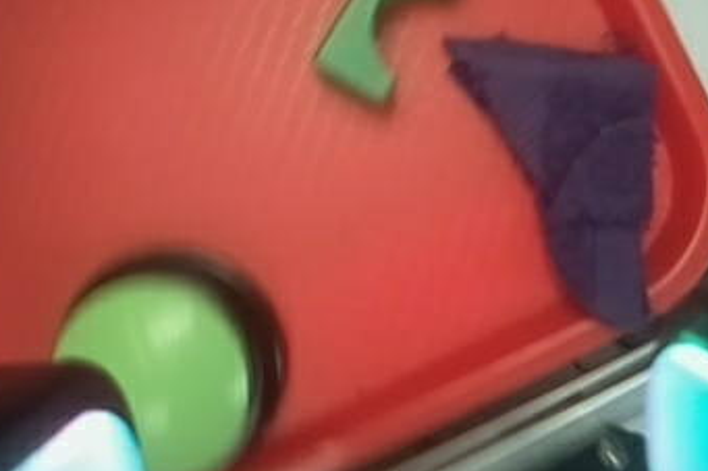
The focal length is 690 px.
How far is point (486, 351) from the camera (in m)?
0.257
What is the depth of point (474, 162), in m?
0.265
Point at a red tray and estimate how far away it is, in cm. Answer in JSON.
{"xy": [131, 52], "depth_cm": 26.8}
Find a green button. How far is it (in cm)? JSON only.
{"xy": [150, 328], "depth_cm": 23.1}
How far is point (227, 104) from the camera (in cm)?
26.6
